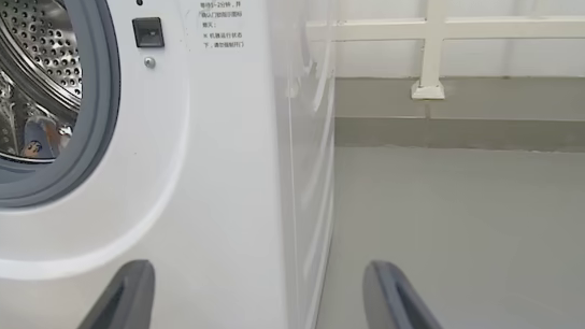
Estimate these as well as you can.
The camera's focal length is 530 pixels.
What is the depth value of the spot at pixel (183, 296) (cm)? 47.5 cm
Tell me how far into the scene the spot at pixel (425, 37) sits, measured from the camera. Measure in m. 1.104 m
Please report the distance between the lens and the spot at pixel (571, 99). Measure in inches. 43.9 in
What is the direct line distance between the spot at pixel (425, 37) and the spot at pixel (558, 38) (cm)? 24.9 cm
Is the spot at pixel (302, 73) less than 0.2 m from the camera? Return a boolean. False
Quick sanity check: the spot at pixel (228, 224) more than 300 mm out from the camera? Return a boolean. True
